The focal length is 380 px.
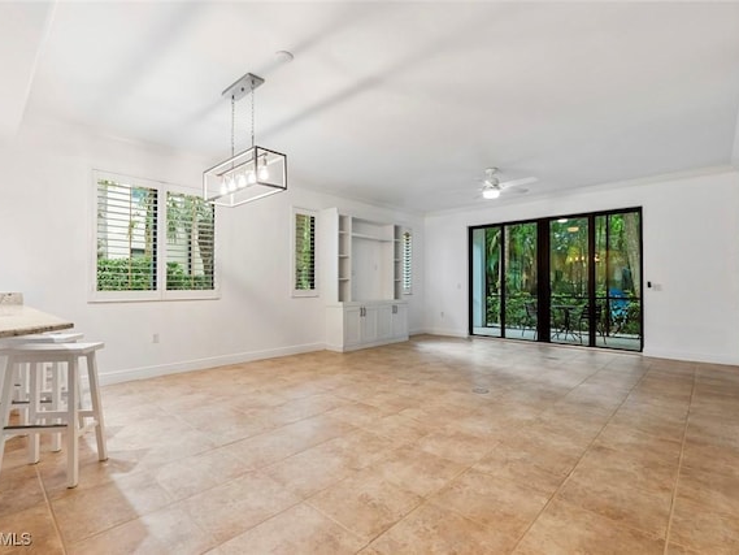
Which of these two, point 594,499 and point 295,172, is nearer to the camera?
point 594,499

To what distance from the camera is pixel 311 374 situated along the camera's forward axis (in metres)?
4.80

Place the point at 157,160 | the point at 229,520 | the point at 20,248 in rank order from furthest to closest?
the point at 157,160
the point at 20,248
the point at 229,520

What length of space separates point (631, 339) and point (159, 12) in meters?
7.57

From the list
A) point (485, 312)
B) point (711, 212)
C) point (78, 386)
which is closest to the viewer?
point (78, 386)

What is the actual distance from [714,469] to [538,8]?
121 inches

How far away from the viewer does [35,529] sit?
1.72m

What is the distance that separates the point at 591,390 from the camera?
13.6ft

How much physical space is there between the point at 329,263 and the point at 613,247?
192 inches

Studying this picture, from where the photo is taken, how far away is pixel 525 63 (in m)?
2.97

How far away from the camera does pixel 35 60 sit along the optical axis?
90.1 inches

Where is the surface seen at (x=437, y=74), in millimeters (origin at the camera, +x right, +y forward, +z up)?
(547, 3110, 1654)

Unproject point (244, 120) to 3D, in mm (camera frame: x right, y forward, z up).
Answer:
(-1312, 3927, 1648)

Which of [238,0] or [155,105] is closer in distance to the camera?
[238,0]

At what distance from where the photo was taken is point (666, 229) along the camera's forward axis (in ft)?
19.7

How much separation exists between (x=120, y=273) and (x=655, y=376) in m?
6.63

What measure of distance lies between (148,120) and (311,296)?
11.6 ft

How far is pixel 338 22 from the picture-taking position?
2.47m

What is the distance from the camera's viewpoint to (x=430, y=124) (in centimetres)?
408

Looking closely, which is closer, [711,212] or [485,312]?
[711,212]

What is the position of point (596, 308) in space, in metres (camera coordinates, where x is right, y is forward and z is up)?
(3.97, 6.76, -0.55)

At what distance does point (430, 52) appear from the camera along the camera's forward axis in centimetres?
280

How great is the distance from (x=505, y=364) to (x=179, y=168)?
5.21m
